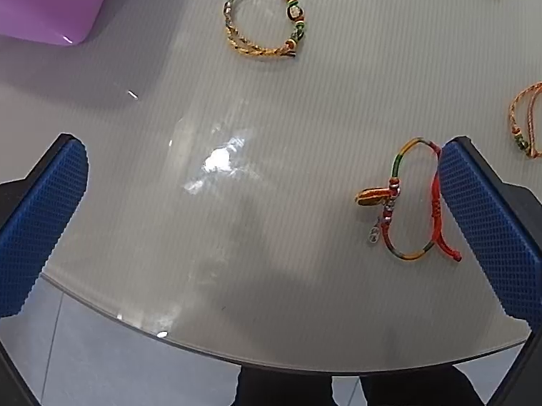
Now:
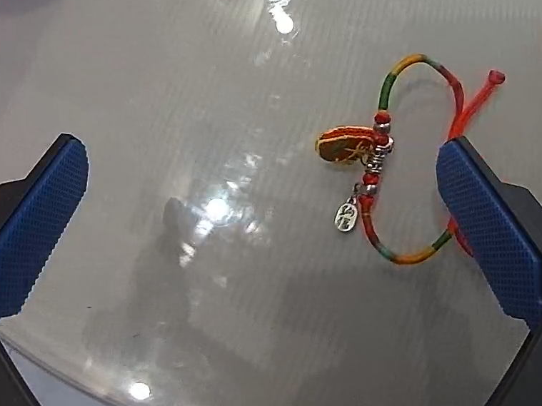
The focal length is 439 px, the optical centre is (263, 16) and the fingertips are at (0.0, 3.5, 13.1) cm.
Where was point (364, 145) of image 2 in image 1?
[384, 199]
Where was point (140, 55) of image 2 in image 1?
[227, 144]
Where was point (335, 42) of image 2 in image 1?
[360, 127]
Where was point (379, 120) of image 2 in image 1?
[392, 183]
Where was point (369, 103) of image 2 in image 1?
[384, 170]
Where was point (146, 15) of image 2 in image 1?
[226, 111]
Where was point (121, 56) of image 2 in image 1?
[213, 145]
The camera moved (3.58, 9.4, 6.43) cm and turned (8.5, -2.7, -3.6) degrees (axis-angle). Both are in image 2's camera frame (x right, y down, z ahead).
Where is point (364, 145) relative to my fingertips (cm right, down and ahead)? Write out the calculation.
Same point in image 1: (384, 199)
Lens distortion: too large to triangulate
Depth by eye ≈ 13.7 cm
Right of the camera ≈ 3.3 cm
Down from the camera ≈ 4.2 cm
From the fingertips = (right, down, depth) - fingertips = (3.3, 4.2, 13.7) - (0.0, 3.5, 13.1) = (3.3, 0.7, 0.6) cm
Would the fingertips close on that exact spot? maybe
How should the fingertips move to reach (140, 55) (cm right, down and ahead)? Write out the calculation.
Same point in image 1: (227, 144)
Lens distortion: small
Corrected for the turn = (227, 144) rotated by (-8.5, 2.7, 3.6) degrees = (236, 216)
Parallax in y = 216 - 55 = 161 px
Pixels from centre = 216 - 16 = 200 px
Depth = (focal length * move down - pixels from centre * move ahead) / parallax = (439 * 9.4 - 200 * 6.43) / 161 = (4126.6 - 1286) / 161 = 2840.6 / 161 = 17.6 cm
Right of the camera ≈ -5.1 cm
Down from the camera ≈ 1.6 cm
From the fingertips = (right, down, depth) - fingertips = (-5.1, 1.6, 17.6) - (0.0, 3.5, 13.1) = (-5.1, -1.9, 4.5) cm
Would the fingertips close on that exact spot? no
